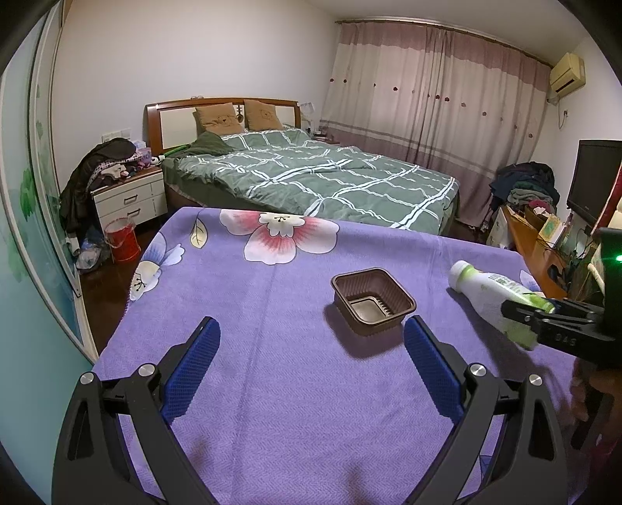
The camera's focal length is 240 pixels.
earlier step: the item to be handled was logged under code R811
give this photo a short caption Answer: gripper over a table in a bedroom
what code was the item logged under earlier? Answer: it was logged under code R811.
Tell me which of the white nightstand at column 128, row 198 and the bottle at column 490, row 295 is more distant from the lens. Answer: the white nightstand
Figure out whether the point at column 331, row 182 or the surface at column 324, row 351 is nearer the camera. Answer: the surface at column 324, row 351
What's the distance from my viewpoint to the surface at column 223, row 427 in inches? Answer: approx. 4.9 inches
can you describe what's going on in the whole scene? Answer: a black gripper with blue pads reaches over a table covered in a purple floral cloth, while another gripper on the right holds a white and green bottle near a small brown tray. behind the table is a bedroom with a bed, long curtains, an air conditioner and a cabinet with clothes piled on it.
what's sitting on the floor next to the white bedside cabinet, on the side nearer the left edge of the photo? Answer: a red bucket
